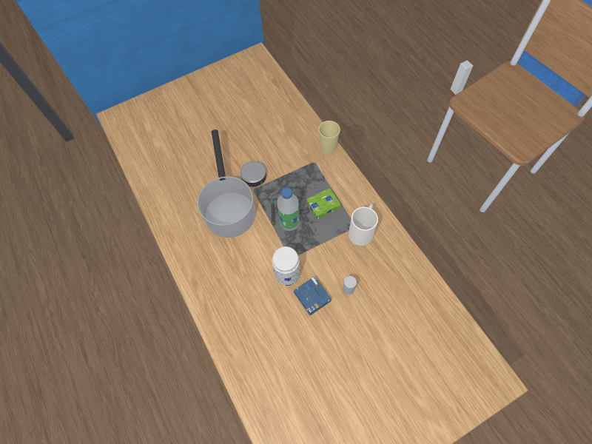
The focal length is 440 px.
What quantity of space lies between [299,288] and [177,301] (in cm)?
99.6

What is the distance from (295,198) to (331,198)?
17.5 cm

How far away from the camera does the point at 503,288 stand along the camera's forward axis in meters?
2.06

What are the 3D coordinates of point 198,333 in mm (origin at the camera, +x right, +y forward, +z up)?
(-444, 2011, -508)

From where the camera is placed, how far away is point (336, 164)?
149.8cm

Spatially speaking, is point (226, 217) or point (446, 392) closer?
point (446, 392)

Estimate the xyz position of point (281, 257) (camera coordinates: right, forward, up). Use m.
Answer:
(-0.040, 1.214, -0.097)

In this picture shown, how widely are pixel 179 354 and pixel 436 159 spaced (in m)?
1.64

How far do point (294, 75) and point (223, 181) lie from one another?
1.51 metres

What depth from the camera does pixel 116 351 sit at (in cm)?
198.7

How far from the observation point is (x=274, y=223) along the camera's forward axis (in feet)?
4.58

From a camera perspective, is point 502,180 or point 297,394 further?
point 502,180

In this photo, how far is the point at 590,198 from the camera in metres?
2.25

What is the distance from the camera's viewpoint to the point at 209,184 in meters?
1.38

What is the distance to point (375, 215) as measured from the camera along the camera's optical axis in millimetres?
1289

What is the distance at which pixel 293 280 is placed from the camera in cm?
127.9

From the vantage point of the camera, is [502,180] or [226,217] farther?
[502,180]
